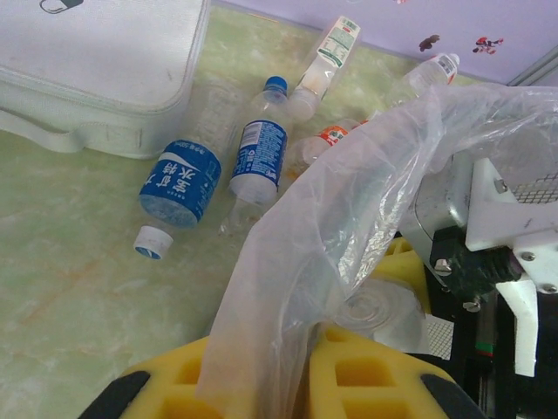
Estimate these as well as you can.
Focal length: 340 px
Question: In the camera's frame, with x forward, y left, z up, what is the (x, y, z) position of the blue-labelled bottle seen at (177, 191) in cm?
Answer: 31.8, 9.4, 1.6

